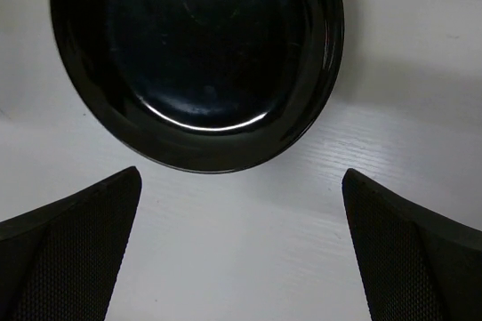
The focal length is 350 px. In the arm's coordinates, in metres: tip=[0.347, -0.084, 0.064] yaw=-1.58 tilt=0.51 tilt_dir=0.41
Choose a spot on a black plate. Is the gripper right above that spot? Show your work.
Black plate: pixel (197, 27)
Where the gripper would land: (259, 140)
Error right in the picture ≈ -0.034 m
Error up in the picture ≈ 0.056 m
Picture right, in the arm's axes = (cos(yaw), sin(yaw)) = (cos(-1.58), sin(-1.58)) = (-0.009, -1.000)
Picture up, in the arm's axes = (-sin(yaw), cos(yaw)) = (1.000, -0.009)
Move = error right × picture right + error up × picture up = -0.034 × (-0.009, -1.000) + 0.056 × (1.000, -0.009) = (0.056, 0.033) m
New position = tip + move = (0.347, -0.084) + (0.056, 0.033) = (0.403, -0.051) m
Distance to move = √(0.056² + 0.033²) = 0.065 m
Lined up (within 0.02 m)? 0.065 ≥ 0.02, so no
